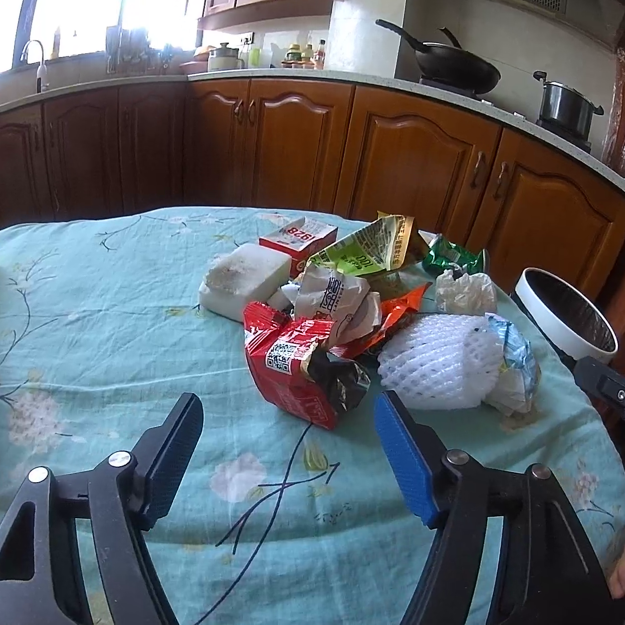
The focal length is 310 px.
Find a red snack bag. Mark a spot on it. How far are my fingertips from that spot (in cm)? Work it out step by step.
Where the fingertips would meet: at (287, 398), depth ≈ 13.1 cm
Red snack bag: at (280, 345), depth ≈ 16.2 cm
Forward = object depth - fingertip depth = 16.2 - 13.1 = 3.1 cm
Right of the fingertips ≈ -0.4 cm
Down from the fingertips ≈ -2.0 cm
Straight-line distance = √(forward² + right² + down²) = √(3.1² + (-0.4)² + (-2.0)²) = 3.7 cm
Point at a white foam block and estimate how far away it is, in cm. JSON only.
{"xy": [247, 275], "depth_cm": 28.0}
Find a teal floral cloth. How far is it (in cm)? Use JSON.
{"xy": [289, 522], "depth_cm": 13.6}
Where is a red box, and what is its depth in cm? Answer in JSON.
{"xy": [303, 236], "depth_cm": 35.2}
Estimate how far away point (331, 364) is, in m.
0.162
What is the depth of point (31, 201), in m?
0.899
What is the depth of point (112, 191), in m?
1.198
